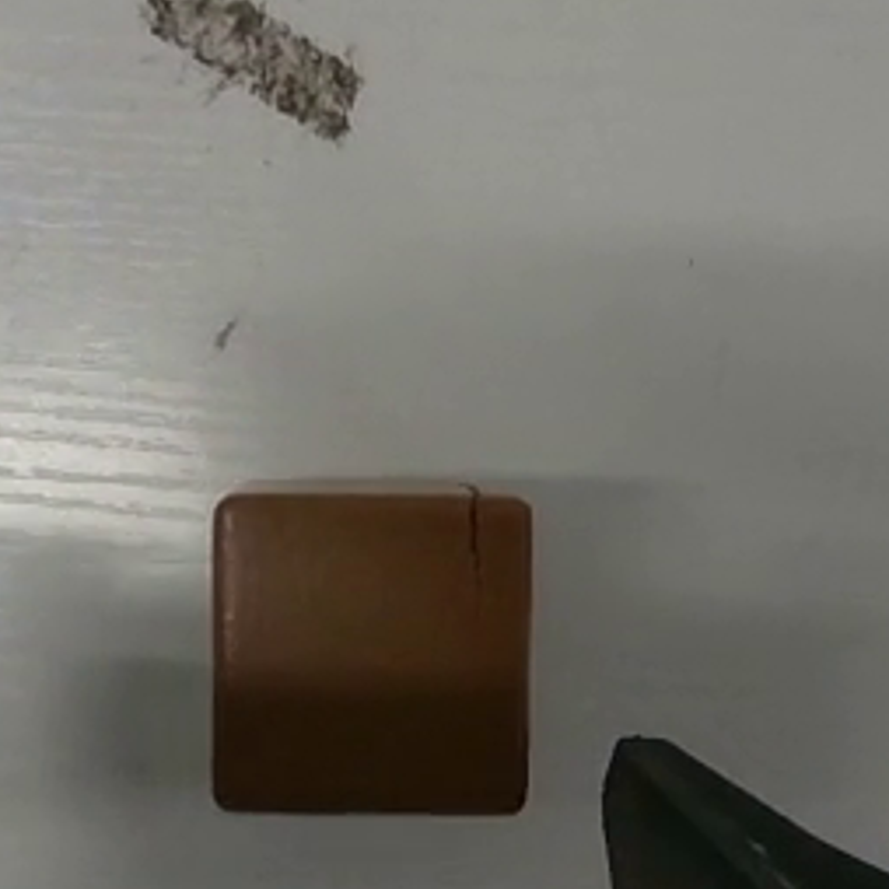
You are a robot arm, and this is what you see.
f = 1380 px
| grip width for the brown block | 1.1 inches. |
